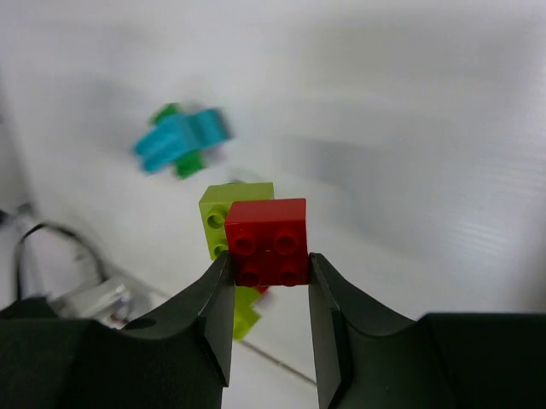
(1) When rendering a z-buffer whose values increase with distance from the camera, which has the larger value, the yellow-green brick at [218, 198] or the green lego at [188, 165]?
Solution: the green lego
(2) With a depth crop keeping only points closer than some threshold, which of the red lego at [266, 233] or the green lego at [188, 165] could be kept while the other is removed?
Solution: the red lego
